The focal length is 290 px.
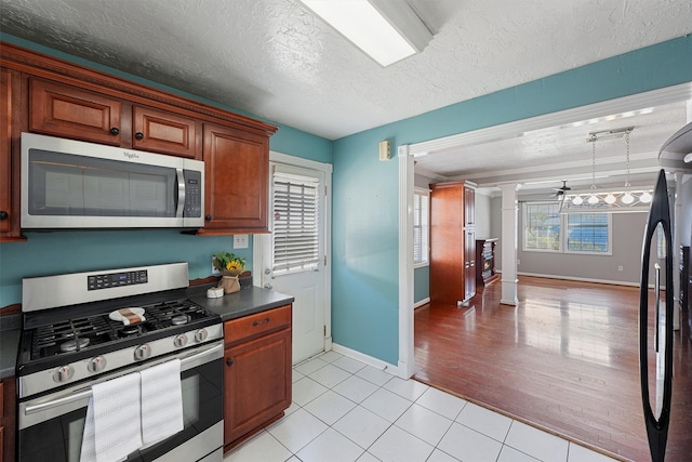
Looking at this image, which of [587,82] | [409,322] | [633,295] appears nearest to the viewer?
[587,82]

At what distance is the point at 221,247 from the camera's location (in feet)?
7.91

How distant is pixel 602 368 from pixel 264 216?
11.9 ft

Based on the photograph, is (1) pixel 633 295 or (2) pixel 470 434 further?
(1) pixel 633 295

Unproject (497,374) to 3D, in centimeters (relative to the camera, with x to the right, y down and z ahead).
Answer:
(148, 140, 282)

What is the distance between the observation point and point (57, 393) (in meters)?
1.20

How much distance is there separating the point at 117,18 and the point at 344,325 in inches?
118

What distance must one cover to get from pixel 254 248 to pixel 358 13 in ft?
6.47

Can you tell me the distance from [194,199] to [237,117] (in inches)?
27.1

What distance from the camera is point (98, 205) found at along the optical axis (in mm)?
1546

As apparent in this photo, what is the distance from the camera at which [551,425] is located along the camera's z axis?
6.84ft

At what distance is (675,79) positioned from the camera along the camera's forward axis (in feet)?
5.27

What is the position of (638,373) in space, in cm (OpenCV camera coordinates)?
(288, 141, 284)

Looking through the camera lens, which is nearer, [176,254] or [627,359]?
[176,254]

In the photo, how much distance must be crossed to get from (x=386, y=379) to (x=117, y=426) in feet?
6.81

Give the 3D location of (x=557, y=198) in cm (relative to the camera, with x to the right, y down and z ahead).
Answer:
(507, -78, 693)

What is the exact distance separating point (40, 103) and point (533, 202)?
9130mm

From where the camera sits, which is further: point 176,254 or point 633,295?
point 633,295

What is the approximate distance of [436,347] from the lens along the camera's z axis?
136 inches

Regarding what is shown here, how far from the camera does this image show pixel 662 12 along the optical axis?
1.40m

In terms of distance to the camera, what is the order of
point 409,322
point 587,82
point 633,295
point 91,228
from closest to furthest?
point 91,228 < point 587,82 < point 409,322 < point 633,295

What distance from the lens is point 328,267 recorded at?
10.9 ft

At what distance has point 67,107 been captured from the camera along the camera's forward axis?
1467 millimetres
